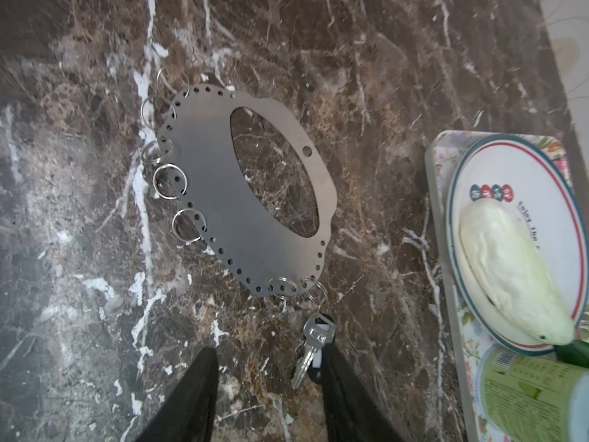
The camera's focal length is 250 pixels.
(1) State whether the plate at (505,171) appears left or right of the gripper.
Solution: right
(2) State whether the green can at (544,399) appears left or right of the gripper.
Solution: right
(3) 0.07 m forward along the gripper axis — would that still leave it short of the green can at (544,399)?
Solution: no
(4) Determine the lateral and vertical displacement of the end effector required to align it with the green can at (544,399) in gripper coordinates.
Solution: right by 21.4 cm, down by 11.4 cm
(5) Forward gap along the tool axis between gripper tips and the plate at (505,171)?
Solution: 19.8 cm
